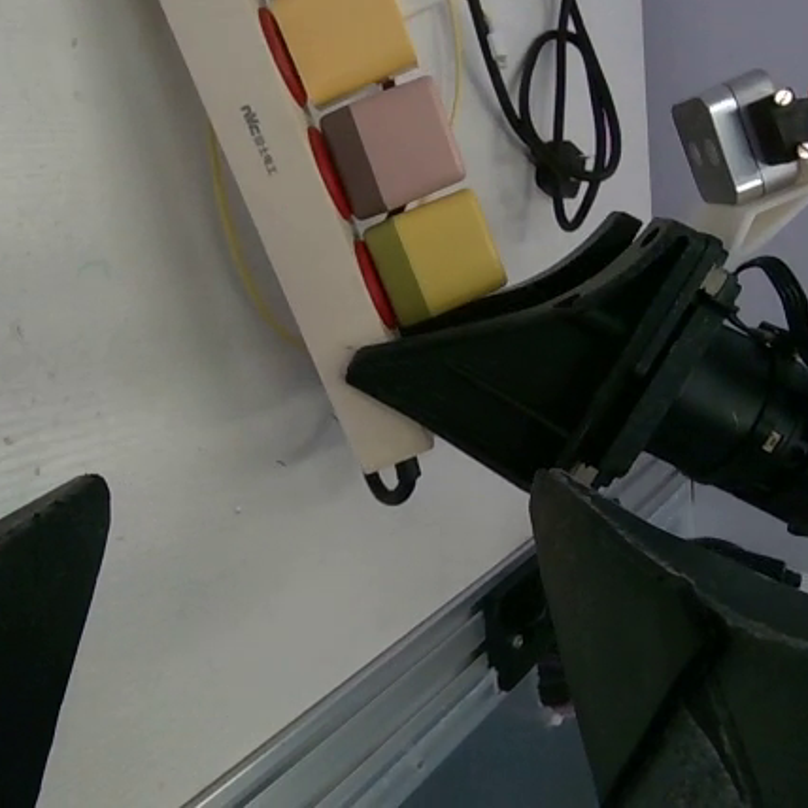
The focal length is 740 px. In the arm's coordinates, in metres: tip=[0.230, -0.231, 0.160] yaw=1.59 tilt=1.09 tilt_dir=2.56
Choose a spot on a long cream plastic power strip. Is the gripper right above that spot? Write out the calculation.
Long cream plastic power strip: pixel (212, 6)
Spot straight below the gripper: (8, 424)
Error right in the image ≈ 0.045 m
Error up in the image ≈ 0.140 m
Image right, in the arm's axes = (cos(yaw), sin(yaw)) = (cos(1.59), sin(1.59)) = (-0.019, 1.000)
Image up, in the arm's axes = (-sin(yaw), cos(yaw)) = (-1.000, -0.019)
Move = error right × image right + error up × image up = 0.045 × (-0.019, 1.000) + 0.140 × (-1.000, -0.019) = (-0.141, 0.042) m
New position = tip + move = (0.230, -0.231) + (-0.141, 0.042) = (0.089, -0.189) m
Length of the move = √((-0.141)² + 0.042²) = 0.147 m
Lined up (within 0.02 m)? 0.147 ≥ 0.02, so no
